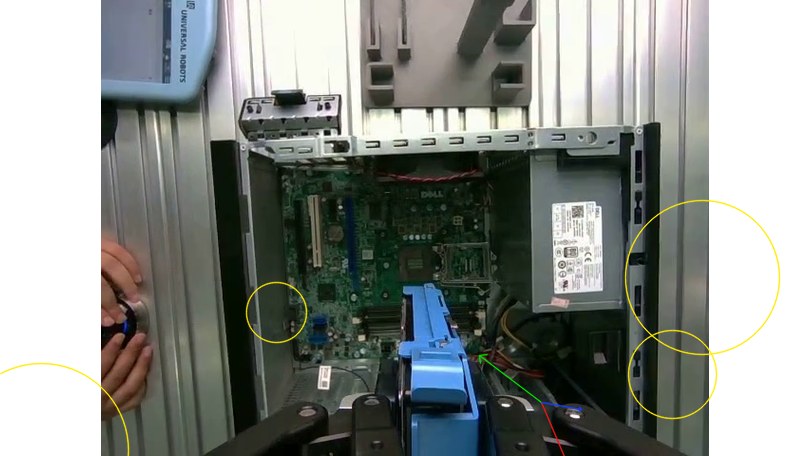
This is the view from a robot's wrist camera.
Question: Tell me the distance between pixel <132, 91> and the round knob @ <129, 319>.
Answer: 0.271 m

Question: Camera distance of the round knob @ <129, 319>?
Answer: 0.456 m

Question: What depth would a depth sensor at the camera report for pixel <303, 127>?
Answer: 0.337 m

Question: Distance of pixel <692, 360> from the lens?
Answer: 0.492 m

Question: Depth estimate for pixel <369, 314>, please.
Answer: 0.459 m

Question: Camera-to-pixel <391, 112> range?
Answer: 0.463 m

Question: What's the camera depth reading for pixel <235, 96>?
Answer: 0.461 m

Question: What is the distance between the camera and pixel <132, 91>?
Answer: 0.425 m

